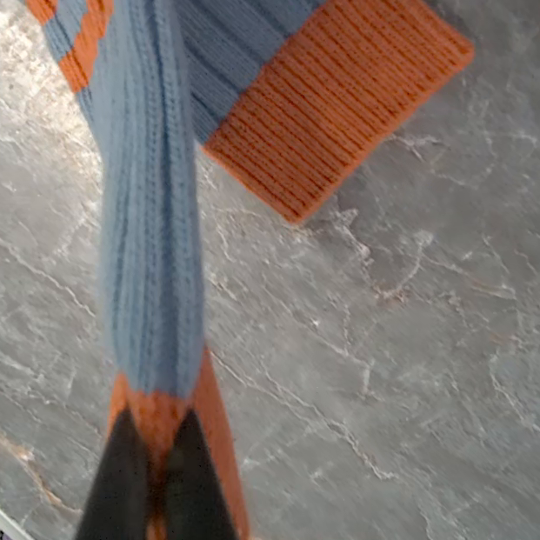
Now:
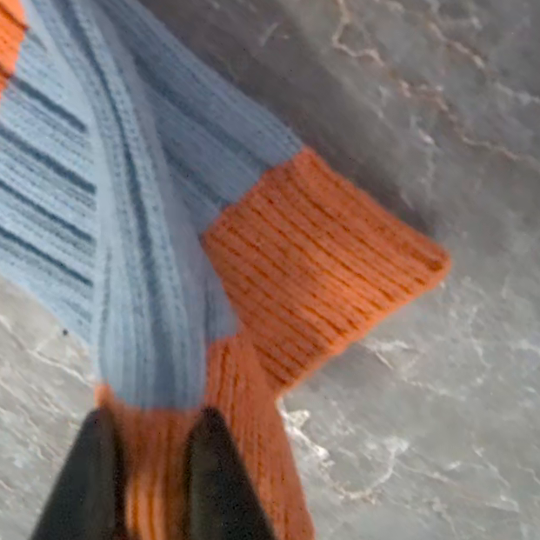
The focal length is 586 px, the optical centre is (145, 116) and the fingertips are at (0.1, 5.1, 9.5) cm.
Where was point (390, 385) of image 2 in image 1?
[422, 179]
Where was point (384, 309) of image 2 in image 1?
[425, 90]
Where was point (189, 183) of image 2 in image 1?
out of view
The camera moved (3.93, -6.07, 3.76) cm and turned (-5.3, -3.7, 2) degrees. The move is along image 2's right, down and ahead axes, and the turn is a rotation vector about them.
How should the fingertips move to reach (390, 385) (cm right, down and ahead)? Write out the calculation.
In image 1: (422, 179)
Lens distortion: small
With the camera's turn undone = (422, 179) rotated by (5.3, 3.7, -2) degrees = (469, 115)
Parallax in y = 115 − 385 = -270 px
Pixels from centre = 115 − 116 = -1 px
Depth = (focal length × move down − pixels from centre × move ahead) ÷ parallax = (586 × (-6.07) − (-1) × 3.76) ÷ (-270) = (-3557.02 − (-3.76)) ÷ (-270) = -3553.26 ÷ (-270) = 13.2 cm
Right of the camera ≈ 5.5 cm
Down from the camera ≈ 5.7 cm
Offset = (right, down, depth) − fingertips = (5.5, 5.7, 13.2) − (0.1, 5.1, 9.5) = (5.4, 0.6, 3.7) cm
Is that point where the fingertips would close? no
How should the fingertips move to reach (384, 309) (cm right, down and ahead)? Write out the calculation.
In image 1: (425, 90)
Lens distortion: small
With the camera's turn undone = (425, 90) rotated by (5.3, 3.7, -2) degrees = (474, 23)
Parallax in y = 23 − 309 = -286 px
Pixels from centre = 23 − 116 = -93 px
Depth = (focal length × move down − pixels from centre × move ahead) ÷ parallax = (586 × (-6.07) − (-93) × 3.76) ÷ (-286) = (-3557.02 − (-349.68)) ÷ (-286) = -3207.34 ÷ (-286) = 11.2 cm
Right of the camera ≈ 4.6 cm
Down from the camera ≈ 3.4 cm
Offset = (right, down, depth) − fingertips = (4.6, 3.4, 11.2) − (0.1, 5.1, 9.5) = (4.5, -1.7, 1.7) cm
Is that point where the fingertips would close? no
